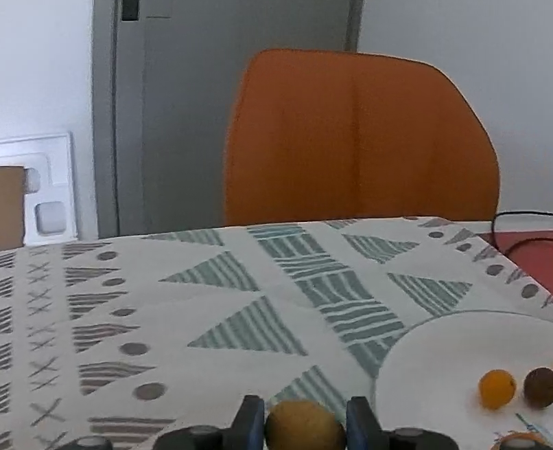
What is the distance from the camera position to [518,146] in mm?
1075

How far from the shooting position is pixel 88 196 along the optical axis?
1.626 metres

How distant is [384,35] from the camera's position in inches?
61.61

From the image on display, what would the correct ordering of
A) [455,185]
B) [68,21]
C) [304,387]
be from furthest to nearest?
[68,21]
[455,185]
[304,387]

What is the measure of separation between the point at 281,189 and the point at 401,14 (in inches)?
40.74

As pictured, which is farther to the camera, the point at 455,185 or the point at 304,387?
the point at 455,185

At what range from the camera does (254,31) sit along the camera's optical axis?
1597mm

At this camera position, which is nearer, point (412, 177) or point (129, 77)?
point (412, 177)

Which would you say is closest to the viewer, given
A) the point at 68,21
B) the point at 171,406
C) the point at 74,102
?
the point at 171,406

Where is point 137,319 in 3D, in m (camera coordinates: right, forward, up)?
(-0.101, 0.354, -0.066)

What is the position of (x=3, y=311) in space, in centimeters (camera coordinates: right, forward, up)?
(-21.1, 35.0, -6.0)

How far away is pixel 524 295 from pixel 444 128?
0.468 meters

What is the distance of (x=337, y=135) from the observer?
2.578ft

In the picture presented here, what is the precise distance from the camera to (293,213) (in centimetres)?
72.8

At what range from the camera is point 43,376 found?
28.9 cm

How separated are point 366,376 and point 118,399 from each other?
0.515ft

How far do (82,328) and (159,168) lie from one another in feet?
4.535

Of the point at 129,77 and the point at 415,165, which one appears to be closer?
the point at 415,165

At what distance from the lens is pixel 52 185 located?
1.547m

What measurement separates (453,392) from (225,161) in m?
0.461

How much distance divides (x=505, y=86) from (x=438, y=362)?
3.275 feet

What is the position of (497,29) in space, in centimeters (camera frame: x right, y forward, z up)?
(52.0, 108.9, 48.6)

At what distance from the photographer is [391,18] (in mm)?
1509
